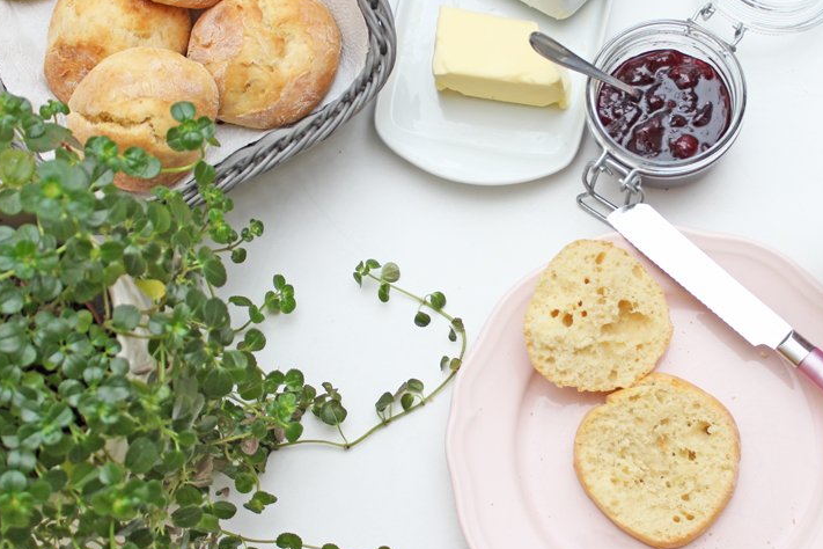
Query: Edge to edge, how wide is the bread roll at 659,459?
A: 7.5 centimetres
B: 11.4 centimetres
Result: A
Query: What distance is the glass jam jar from the camera at?
A: 23.2 centimetres
B: 83.3 centimetres
C: 44.0 centimetres
D: 12.3 centimetres
Result: B
Query: The golden brown bread roll at 267,52 from the butter knife at 784,342, distance?
A: 51.8 centimetres
B: 14.3 centimetres
C: 27.3 centimetres
Result: C
Query: what is distance of the bread roll at 659,459 to the camera
A: 76.4 centimetres
B: 130.9 centimetres
Result: A
